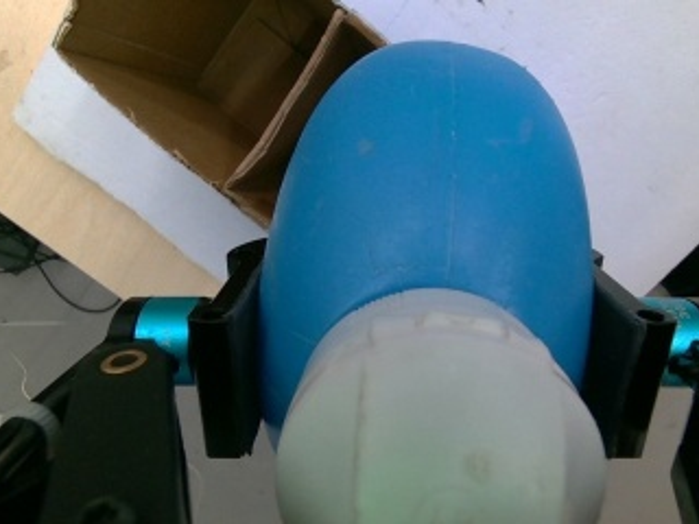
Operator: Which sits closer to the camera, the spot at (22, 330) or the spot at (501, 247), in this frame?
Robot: the spot at (501, 247)
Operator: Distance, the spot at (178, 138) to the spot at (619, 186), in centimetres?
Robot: 32.2 centimeters
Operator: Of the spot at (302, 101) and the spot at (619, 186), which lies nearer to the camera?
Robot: the spot at (302, 101)
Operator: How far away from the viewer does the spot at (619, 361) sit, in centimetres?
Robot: 8.0 centimeters
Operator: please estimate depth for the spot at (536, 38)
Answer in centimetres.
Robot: 34.1 centimeters
